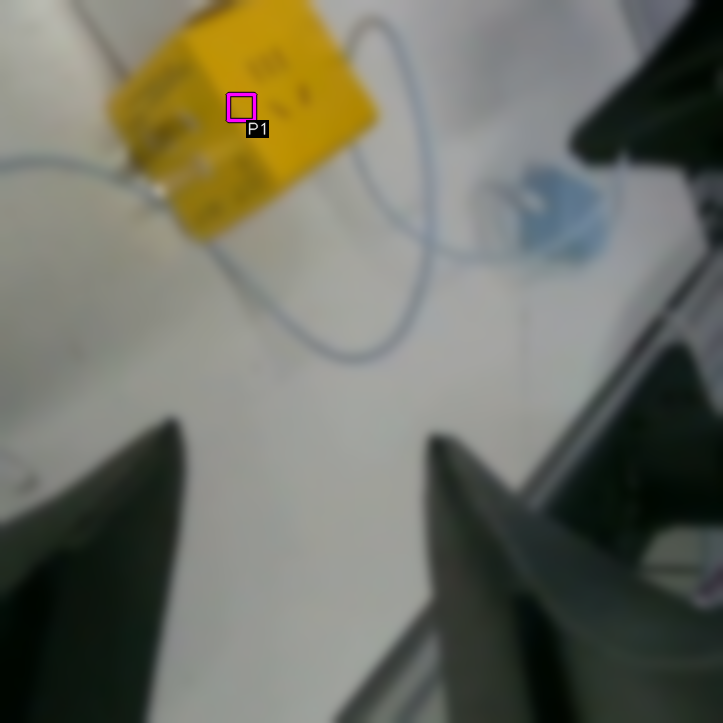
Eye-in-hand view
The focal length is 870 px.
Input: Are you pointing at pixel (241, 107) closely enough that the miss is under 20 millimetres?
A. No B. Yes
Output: A.
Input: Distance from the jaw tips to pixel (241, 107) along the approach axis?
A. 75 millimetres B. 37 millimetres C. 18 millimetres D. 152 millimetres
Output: D.
